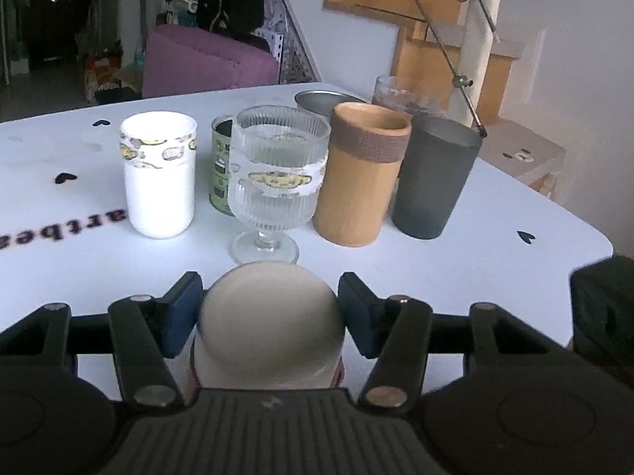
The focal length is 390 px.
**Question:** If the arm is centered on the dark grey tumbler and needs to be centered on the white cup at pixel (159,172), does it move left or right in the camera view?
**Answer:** Left

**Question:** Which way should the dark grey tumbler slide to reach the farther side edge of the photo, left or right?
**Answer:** Left

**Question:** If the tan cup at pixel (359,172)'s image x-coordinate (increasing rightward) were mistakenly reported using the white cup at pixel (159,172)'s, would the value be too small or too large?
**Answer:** Too small

